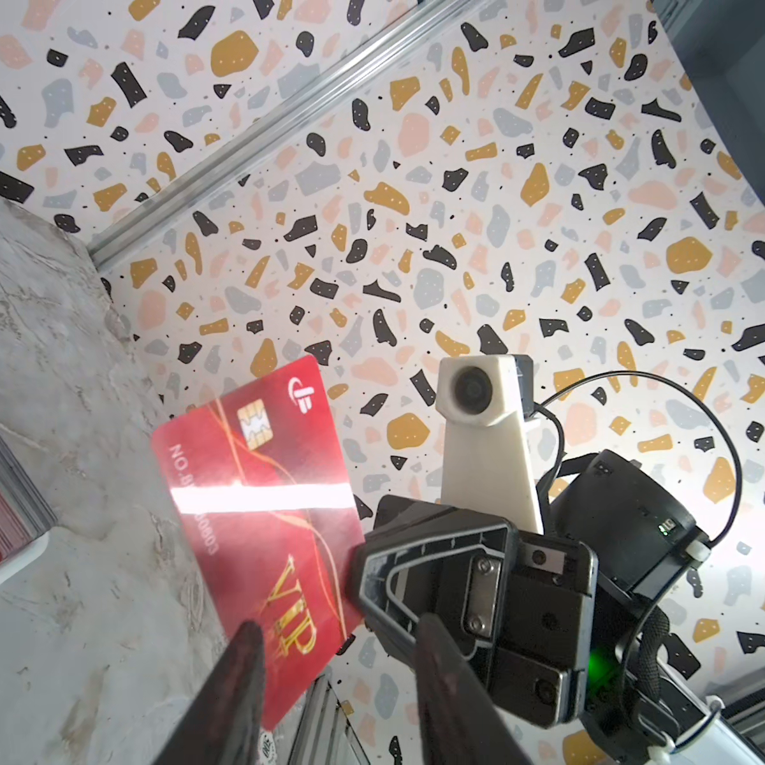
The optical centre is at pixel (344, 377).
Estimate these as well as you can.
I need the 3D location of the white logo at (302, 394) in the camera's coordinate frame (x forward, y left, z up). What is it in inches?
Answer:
(5.0, 0.4, 0.0)
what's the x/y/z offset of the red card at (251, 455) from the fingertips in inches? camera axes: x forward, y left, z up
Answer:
(1.0, 1.0, 1.4)
